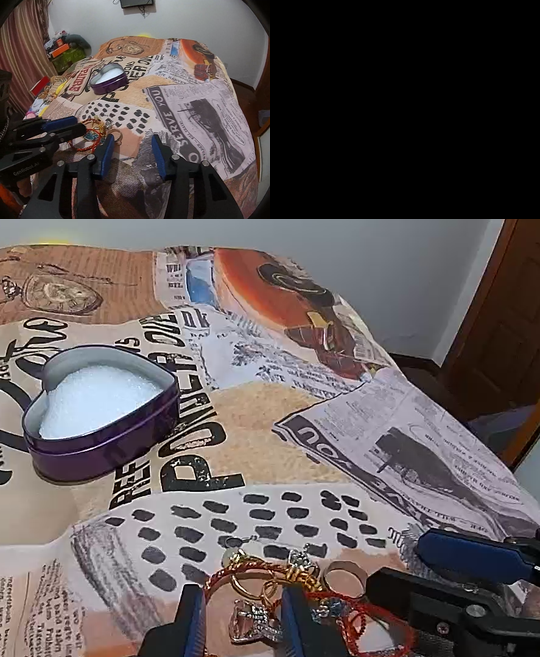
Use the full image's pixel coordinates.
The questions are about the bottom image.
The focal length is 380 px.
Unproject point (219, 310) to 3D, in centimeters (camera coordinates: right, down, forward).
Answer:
(-6.5, -17.5, 48.5)

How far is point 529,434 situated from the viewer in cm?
104.4

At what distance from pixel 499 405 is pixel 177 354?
195.8cm

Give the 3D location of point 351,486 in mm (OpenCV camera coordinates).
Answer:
(47, 27, 214)

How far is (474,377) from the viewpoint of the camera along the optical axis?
190.6 cm

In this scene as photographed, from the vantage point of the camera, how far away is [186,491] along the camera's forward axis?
17.8cm

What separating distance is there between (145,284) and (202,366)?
0.416 metres

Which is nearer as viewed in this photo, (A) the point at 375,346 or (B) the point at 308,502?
(B) the point at 308,502

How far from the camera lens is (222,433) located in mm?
222

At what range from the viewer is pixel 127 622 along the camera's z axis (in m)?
0.116

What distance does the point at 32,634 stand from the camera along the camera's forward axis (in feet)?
0.342

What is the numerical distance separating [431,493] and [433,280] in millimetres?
1977

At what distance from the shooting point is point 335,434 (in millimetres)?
270

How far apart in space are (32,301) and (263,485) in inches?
18.76

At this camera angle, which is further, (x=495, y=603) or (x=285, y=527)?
(x=285, y=527)

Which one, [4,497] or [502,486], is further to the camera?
[502,486]

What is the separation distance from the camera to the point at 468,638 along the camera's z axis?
0.092 m
